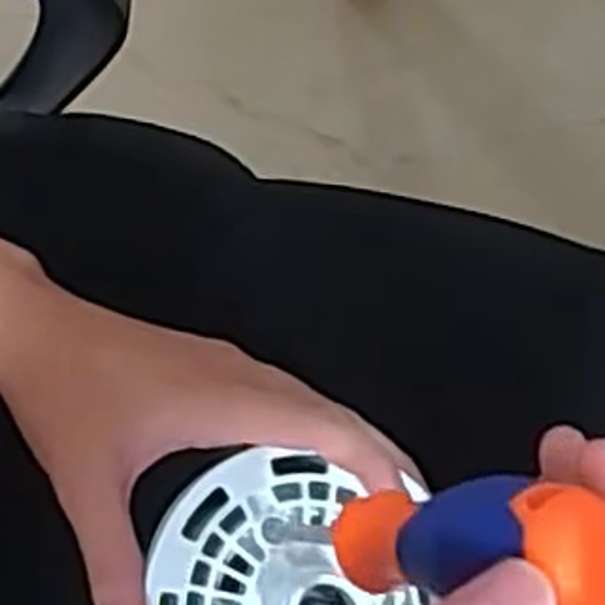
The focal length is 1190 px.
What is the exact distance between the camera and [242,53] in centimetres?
103.6

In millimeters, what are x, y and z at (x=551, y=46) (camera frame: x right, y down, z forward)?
(231, -239, 1118)

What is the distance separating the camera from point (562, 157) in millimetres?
1085

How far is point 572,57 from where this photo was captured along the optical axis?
111.2cm

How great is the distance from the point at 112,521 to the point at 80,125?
0.29 metres

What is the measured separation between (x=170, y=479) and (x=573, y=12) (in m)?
0.82

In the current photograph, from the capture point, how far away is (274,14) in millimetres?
1034

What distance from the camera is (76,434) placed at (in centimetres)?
44.5

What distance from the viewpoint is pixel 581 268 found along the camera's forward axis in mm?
618

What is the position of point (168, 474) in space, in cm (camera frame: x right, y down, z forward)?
(-4.9, 6.1, 44.0)

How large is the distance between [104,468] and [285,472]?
66 millimetres

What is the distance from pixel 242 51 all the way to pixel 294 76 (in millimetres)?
52

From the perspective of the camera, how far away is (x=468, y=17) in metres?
1.14

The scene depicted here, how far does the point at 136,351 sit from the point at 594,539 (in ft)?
0.72

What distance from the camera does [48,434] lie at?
0.45 meters

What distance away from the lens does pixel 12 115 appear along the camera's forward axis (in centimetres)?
66.1

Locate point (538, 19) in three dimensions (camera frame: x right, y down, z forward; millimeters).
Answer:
(222, -267, 1128)
